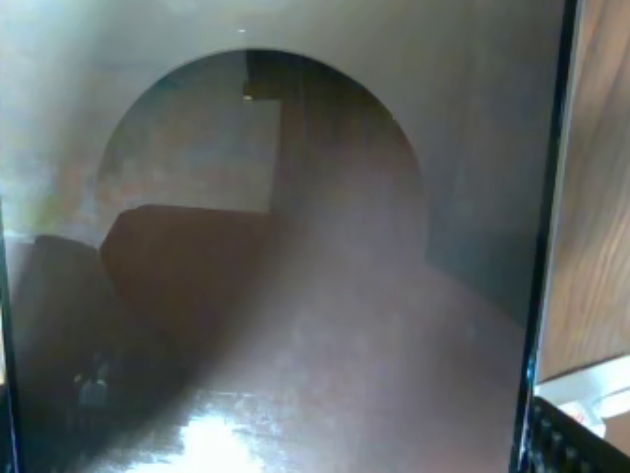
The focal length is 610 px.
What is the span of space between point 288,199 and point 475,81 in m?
0.027

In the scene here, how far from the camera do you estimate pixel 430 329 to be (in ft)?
0.272

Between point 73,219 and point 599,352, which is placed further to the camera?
point 599,352

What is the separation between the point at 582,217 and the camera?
0.346m

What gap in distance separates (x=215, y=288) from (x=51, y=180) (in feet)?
0.083

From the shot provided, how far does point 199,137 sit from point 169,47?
1.1 centimetres

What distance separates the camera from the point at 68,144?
0.074 metres

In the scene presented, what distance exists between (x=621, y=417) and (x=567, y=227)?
1.484ft

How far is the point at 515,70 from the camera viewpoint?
0.074m

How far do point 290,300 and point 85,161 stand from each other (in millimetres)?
32

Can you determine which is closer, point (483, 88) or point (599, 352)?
point (483, 88)

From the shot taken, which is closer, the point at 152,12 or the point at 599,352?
the point at 152,12

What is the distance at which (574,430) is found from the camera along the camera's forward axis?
0.266ft

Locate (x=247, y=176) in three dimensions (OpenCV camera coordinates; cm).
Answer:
(-0.9, -0.8, 7.6)

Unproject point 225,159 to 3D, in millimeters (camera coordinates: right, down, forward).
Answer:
(-11, -10, 75)

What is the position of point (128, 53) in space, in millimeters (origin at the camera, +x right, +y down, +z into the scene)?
(-23, -22, 71)

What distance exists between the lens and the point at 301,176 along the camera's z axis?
0.251 ft

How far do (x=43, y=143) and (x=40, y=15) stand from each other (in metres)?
0.015

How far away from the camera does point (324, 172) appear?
76 millimetres

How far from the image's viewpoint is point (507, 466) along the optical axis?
0.297ft

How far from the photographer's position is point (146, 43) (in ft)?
0.233
